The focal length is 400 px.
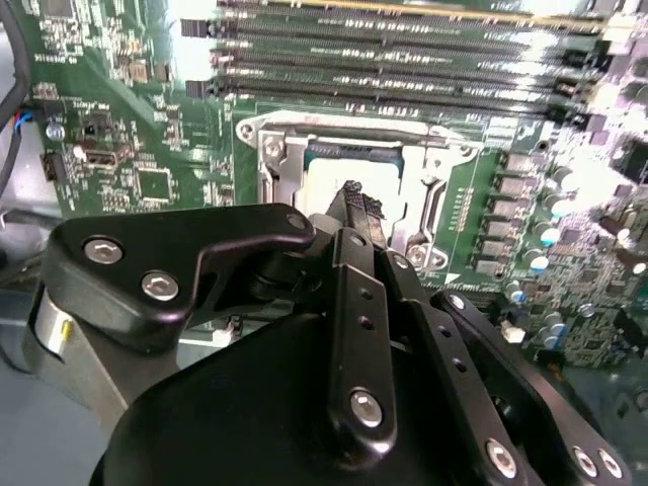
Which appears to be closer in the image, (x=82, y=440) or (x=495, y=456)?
(x=495, y=456)

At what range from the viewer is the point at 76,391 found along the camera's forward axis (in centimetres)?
7.5

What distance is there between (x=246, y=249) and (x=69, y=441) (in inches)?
5.79

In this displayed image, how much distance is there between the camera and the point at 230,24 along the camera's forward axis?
149 mm

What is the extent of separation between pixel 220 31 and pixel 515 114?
0.394 ft

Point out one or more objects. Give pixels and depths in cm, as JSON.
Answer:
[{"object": "motherboard", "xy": [487, 61], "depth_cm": 15.2}]

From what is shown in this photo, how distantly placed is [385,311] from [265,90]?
111 mm

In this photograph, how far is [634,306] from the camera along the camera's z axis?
0.20 m

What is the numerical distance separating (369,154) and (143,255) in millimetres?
115

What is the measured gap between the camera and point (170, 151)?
0.593 ft

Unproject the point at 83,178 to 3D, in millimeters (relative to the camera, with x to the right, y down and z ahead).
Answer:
(-114, -30, 191)

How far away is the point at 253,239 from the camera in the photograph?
0.10 meters

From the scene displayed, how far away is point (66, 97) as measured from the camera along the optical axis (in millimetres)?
172

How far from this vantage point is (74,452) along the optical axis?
0.17 meters

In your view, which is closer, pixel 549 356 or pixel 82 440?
pixel 82 440

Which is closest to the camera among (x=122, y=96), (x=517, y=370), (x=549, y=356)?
(x=517, y=370)

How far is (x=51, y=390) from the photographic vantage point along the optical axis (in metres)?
0.19

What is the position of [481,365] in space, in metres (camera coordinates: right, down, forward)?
(0.041, 0.032, 0.102)
